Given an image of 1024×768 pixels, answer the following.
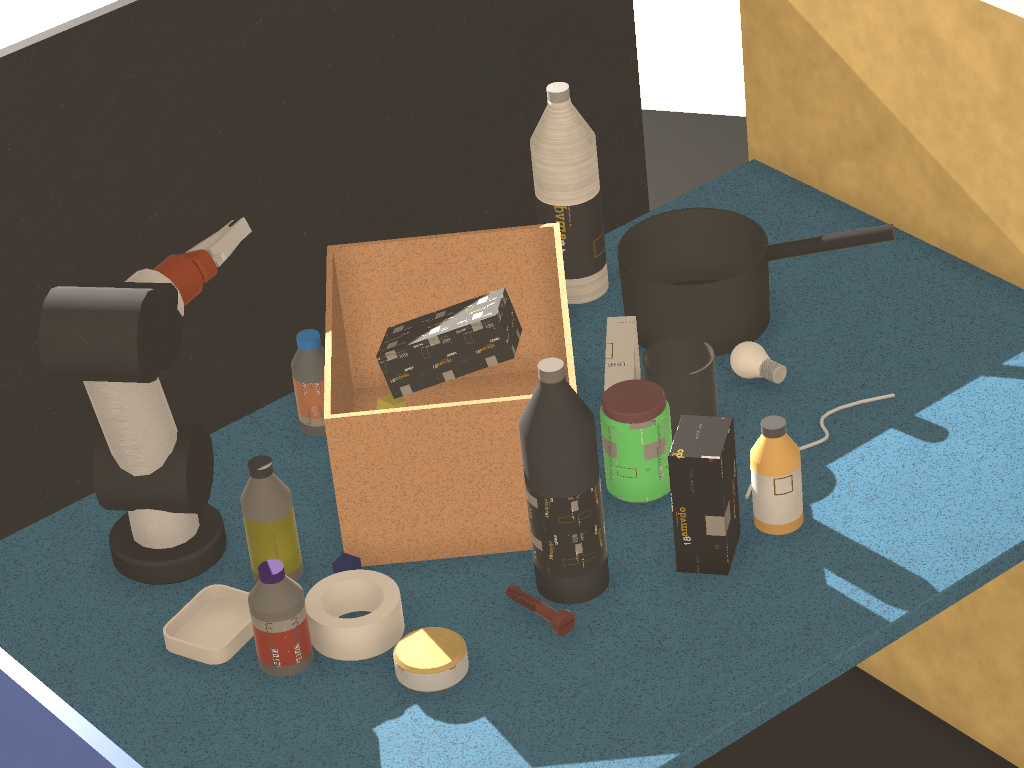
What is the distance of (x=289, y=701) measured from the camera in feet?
11.821

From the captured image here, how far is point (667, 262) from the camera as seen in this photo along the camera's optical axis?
13.971 feet

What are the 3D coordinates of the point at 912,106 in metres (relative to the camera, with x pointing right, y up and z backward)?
(0.540, 0.374, -4.216)

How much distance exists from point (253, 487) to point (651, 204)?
2534mm

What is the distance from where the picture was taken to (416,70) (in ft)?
14.569

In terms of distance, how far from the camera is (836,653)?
3.584 metres

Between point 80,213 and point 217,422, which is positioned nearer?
point 80,213

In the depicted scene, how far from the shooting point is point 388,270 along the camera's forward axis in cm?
403.7

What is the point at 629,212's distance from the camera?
4.834 metres

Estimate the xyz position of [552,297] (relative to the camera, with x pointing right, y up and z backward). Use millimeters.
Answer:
(53, 112, -4070)

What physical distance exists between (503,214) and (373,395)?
63.0cm

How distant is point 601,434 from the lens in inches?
157.37

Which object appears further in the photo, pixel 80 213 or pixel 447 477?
pixel 80 213

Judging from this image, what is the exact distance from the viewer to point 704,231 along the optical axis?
13.904 feet

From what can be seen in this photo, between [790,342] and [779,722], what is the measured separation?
88.0cm

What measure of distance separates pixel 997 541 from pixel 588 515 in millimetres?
498

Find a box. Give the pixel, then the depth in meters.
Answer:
[449, 343], 3.855 meters

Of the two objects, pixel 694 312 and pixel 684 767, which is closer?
pixel 684 767
